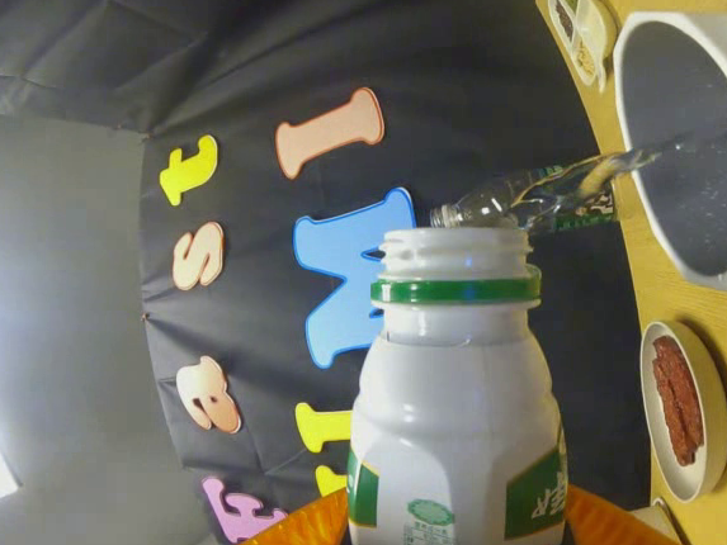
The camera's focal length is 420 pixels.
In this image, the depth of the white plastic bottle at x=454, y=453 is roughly 2.9 inches.
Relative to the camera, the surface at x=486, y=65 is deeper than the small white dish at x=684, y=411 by 20.5 inches.
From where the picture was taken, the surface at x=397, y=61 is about 32.6 inches away.
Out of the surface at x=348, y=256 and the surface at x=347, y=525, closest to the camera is the surface at x=347, y=525.
